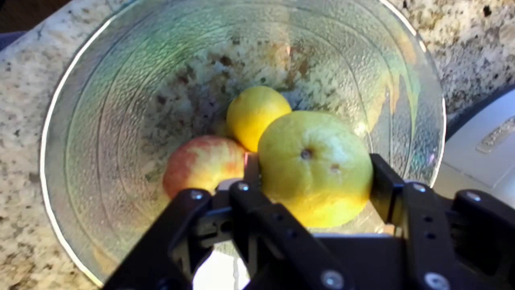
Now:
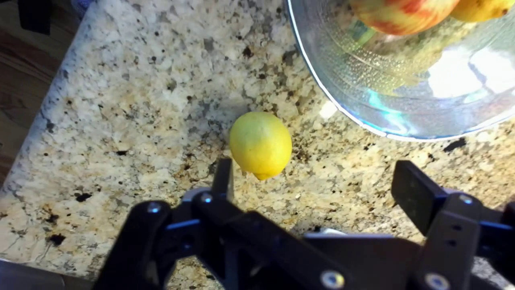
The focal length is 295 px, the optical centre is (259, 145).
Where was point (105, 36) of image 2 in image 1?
out of view
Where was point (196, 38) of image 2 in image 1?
[20, 169]
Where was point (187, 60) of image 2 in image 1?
[5, 185]
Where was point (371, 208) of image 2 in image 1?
out of view
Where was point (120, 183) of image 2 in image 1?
out of view
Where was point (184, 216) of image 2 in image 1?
on the gripper
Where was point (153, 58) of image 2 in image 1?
out of view
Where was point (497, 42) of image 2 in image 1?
hidden
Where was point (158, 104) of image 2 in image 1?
out of view
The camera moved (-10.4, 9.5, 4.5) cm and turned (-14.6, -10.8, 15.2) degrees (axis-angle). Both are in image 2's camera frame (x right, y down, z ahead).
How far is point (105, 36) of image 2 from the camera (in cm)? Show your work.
In image 1: out of view, so can't triangulate
Estimated depth ≈ 25.1 cm
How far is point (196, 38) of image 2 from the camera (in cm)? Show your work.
In image 1: (20, 169)
Lens distortion: small
With the camera's turn undone = (20, 169) rotated by (14.6, 10.8, -15.2) degrees = (106, 143)
Shift in y = 143 − 38 = 105 px
Pixels from centre = 143 − 145 = -2 px
Depth = (focal length × move down − pixels from centre × move ahead) ÷ shift = (295 × 9.5 − (-2) × 4.5) ÷ 105 = (2802.5 − (-9)) ÷ 105 = 2811.5 ÷ 105 = 26.8 cm
